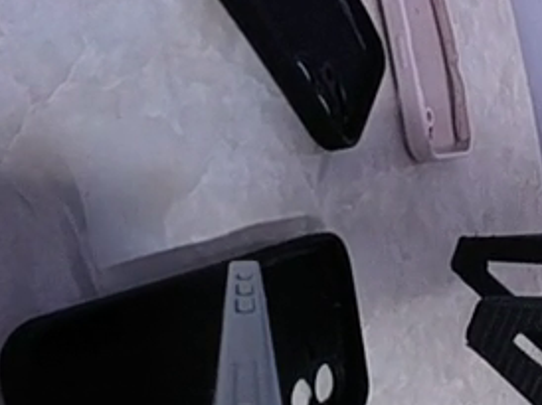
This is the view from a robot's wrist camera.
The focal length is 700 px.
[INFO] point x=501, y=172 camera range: 18.8 inches
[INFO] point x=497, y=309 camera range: 8.3 inches
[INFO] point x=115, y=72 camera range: 8.1 inches
